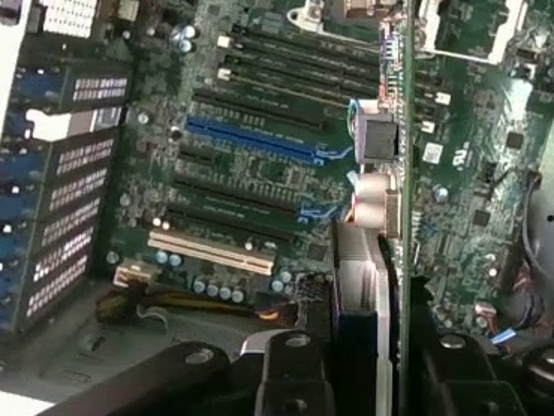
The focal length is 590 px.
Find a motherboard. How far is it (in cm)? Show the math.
Position in the image: (259, 81)
Edge pixels: (106, 32), (551, 119)
Span in pixels = √((551 - 106)² + (119 - 32)²) = 453 px
True span ≈ 30.3 cm
Depth = focal length × true span / span in pixels = 590 × 30.3 / 453 = 39.5 cm
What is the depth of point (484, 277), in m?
0.415
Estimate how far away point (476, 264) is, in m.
0.414
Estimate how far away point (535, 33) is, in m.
0.401
